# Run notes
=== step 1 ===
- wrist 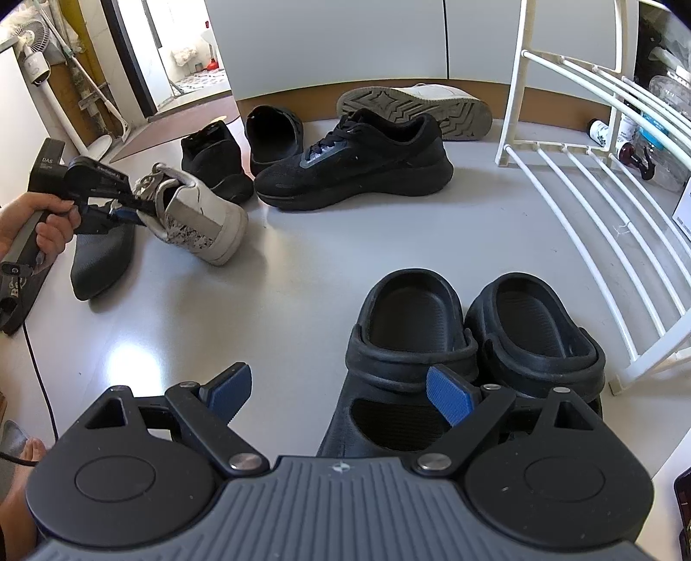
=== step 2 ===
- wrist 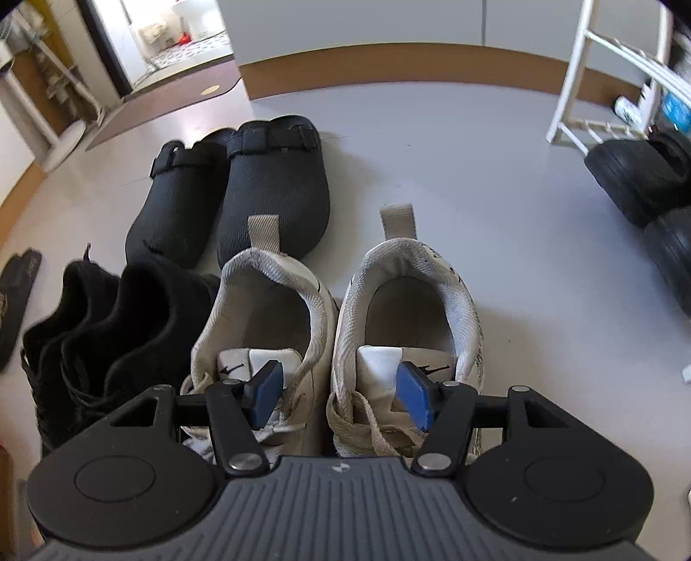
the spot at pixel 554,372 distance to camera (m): 0.231
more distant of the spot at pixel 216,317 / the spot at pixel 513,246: spot at pixel 513,246
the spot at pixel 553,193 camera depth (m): 0.336
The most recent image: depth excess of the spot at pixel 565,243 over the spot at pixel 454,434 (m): 0.230
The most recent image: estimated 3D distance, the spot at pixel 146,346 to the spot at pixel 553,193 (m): 0.462
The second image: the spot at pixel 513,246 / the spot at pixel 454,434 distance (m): 0.295
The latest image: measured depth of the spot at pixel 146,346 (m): 0.185
